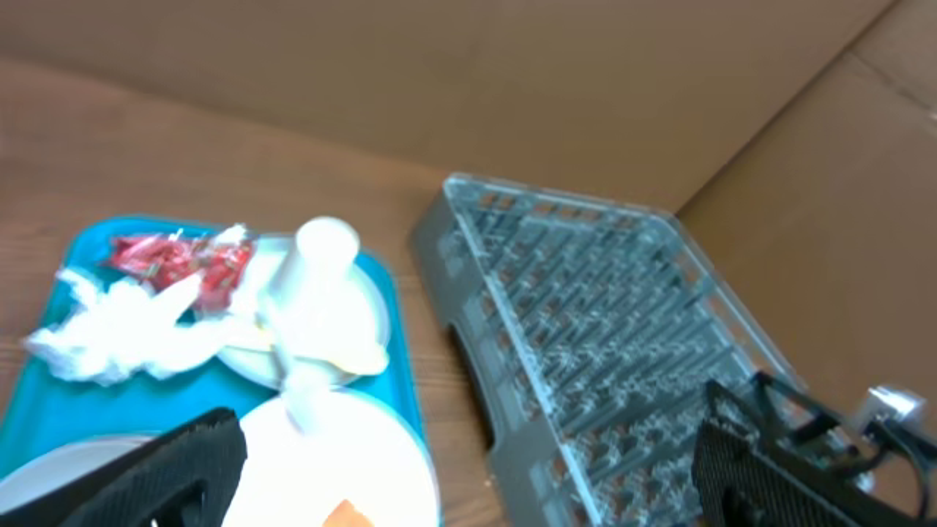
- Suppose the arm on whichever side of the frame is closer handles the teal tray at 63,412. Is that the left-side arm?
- Yes.
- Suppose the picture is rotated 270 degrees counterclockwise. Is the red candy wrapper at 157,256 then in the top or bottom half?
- Top.
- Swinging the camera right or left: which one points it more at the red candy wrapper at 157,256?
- Left.
